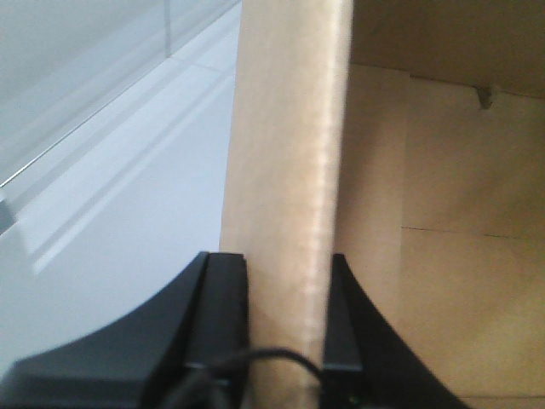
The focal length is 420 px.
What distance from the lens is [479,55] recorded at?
1.054 ft

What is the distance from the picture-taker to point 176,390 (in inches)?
2.70

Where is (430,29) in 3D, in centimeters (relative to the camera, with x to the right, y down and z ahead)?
(11.5, -10.5, 28.9)

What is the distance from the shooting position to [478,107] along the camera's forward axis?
368mm

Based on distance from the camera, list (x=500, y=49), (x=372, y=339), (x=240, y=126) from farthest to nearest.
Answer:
(x=500, y=49) > (x=240, y=126) > (x=372, y=339)

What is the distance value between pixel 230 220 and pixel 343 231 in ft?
0.546

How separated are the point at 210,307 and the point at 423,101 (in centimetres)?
31.8

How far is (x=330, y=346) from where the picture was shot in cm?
7.6

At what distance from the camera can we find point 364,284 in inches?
12.18

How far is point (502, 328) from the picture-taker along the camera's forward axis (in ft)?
1.088

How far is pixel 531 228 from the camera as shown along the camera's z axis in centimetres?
36.1

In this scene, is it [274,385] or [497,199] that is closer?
[274,385]

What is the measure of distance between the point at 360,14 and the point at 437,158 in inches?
5.54

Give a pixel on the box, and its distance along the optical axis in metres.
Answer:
(285, 128), 0.106 metres

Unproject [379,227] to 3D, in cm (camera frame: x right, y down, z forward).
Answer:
(9.1, 3.4, 32.6)

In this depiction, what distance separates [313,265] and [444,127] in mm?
314

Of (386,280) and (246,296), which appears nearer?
(246,296)

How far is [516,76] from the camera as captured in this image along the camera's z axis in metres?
0.350
